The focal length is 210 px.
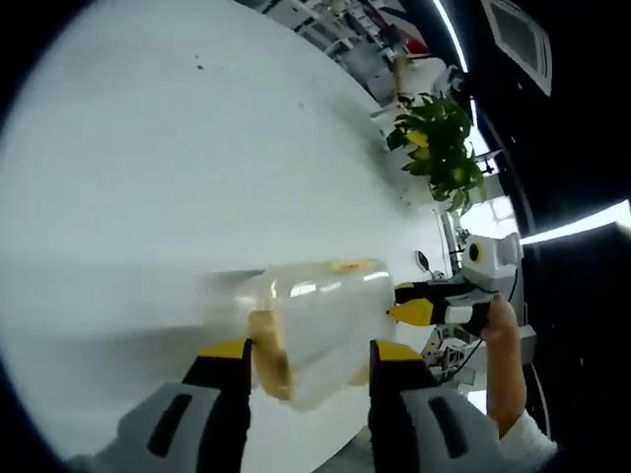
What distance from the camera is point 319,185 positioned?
0.30 metres

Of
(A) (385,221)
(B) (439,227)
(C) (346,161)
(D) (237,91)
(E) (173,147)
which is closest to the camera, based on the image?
(E) (173,147)

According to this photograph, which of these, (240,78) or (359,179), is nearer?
(240,78)

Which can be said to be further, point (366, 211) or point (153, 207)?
point (366, 211)

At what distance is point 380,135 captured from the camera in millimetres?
685

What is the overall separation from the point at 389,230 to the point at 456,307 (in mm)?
323

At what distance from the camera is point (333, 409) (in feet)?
0.72

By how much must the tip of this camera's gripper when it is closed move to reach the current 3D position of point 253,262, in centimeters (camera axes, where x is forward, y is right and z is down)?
(7.2, -5.3, -3.3)

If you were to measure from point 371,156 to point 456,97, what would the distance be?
6329 mm

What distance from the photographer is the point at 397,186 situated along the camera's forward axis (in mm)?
565

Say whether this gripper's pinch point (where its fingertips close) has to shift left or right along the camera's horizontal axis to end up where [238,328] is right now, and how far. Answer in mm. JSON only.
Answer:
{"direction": "left", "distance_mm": 62}

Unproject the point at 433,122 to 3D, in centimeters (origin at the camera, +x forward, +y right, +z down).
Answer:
(40.4, 31.9, -31.9)

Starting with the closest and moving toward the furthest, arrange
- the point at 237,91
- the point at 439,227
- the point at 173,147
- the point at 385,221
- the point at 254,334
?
the point at 254,334, the point at 173,147, the point at 237,91, the point at 385,221, the point at 439,227

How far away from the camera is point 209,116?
7.29 inches

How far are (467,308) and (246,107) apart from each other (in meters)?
0.37

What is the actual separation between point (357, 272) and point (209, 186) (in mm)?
160

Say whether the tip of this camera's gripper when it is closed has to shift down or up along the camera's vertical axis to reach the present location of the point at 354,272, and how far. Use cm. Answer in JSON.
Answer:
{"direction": "up", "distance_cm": 2.6}

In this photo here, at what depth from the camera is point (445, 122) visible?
0.38 meters

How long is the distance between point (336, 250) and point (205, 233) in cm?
18.5

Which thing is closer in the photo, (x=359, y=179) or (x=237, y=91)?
(x=237, y=91)

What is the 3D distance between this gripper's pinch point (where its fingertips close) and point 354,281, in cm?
7.0

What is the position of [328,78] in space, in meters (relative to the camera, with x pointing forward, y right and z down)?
(0.500, 0.056, -0.527)

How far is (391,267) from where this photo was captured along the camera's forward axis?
0.43 metres

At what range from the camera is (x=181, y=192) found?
6.06 inches

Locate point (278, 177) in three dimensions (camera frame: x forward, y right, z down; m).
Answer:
(0.245, -0.040, -0.082)

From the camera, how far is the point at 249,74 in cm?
24.7

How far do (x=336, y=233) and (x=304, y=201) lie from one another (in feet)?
0.23
